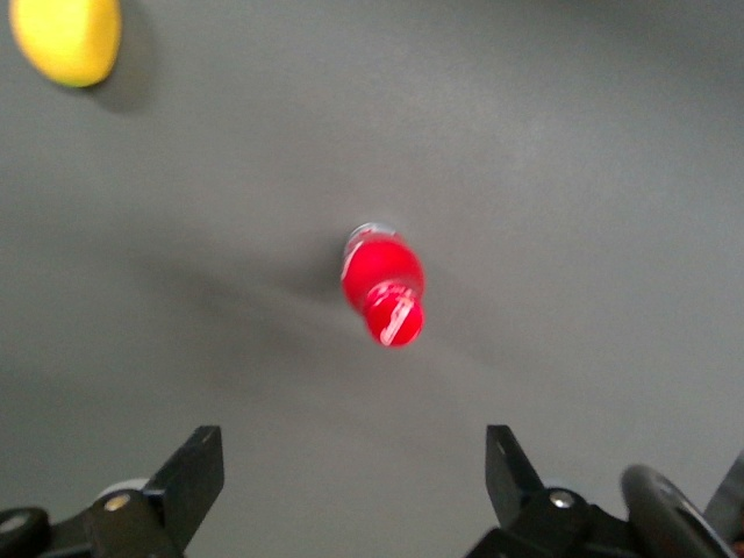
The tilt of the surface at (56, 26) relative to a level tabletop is 16°.
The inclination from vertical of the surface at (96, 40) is 17°.
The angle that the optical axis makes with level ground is 76°.
